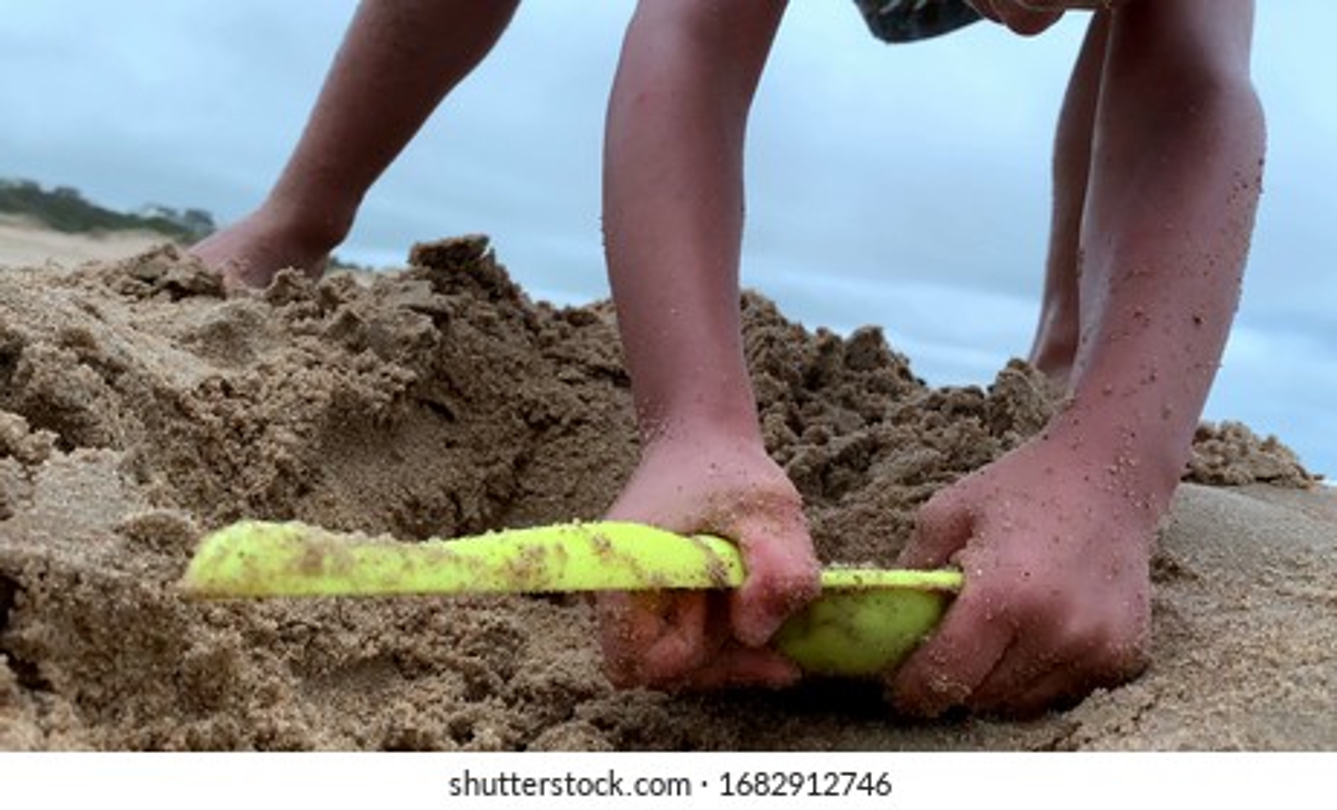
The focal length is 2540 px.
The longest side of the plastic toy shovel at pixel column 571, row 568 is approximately 24.0 centimetres.
